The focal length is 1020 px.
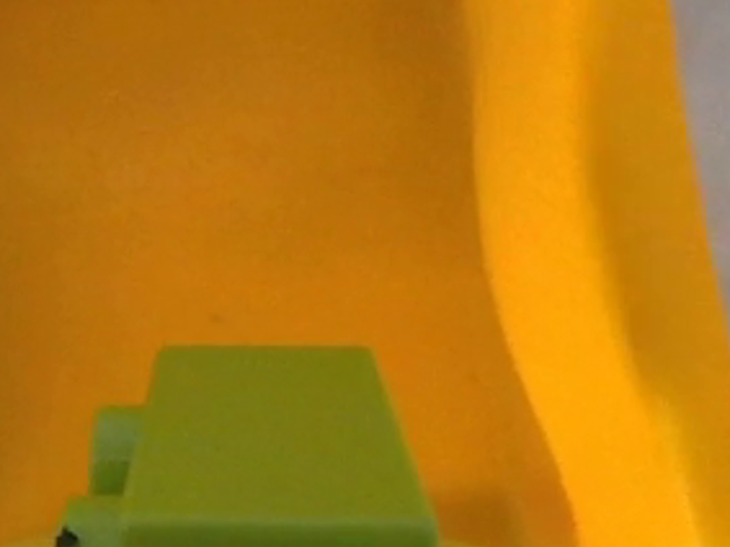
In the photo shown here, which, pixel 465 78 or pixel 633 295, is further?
pixel 465 78

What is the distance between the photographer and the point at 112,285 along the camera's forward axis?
0.184 m

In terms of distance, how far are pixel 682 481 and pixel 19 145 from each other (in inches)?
4.97

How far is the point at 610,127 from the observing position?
0.385 ft

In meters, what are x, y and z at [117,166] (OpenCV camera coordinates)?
(-0.046, -0.020, 0.184)

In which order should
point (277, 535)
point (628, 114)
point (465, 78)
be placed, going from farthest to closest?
point (465, 78) > point (628, 114) > point (277, 535)

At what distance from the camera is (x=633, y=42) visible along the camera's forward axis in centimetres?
11.7

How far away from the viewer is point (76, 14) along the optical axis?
0.184 m

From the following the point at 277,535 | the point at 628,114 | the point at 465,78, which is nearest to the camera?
the point at 277,535

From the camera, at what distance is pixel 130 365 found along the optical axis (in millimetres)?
185

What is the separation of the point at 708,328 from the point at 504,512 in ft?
0.264

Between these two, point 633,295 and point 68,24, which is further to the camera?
point 68,24

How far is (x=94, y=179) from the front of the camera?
0.184 meters

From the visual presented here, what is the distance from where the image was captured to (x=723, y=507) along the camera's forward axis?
118 mm

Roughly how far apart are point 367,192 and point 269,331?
31 millimetres

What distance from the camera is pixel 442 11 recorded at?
18.7 cm

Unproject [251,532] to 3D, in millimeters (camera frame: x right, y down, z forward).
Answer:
(-7, 15, 59)

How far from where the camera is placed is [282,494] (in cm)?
6.2

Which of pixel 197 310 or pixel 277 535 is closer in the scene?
pixel 277 535

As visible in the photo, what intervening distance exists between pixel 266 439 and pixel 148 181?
0.123m

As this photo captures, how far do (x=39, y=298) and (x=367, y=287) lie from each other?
60 mm

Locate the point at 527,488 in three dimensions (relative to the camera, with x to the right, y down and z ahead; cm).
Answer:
(2.7, 3.7, 18.3)
